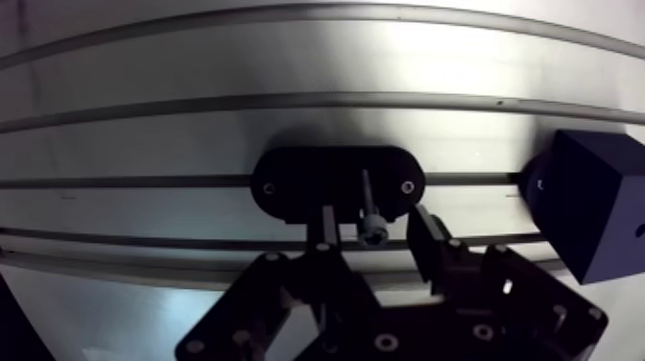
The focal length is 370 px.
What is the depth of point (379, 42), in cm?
18.6
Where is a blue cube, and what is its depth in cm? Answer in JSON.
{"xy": [601, 206], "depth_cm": 15.6}
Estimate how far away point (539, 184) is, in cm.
20.9
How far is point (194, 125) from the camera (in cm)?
21.1
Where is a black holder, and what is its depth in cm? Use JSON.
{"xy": [306, 182], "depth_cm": 21.2}
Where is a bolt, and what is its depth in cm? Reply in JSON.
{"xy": [371, 226], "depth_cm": 17.3}
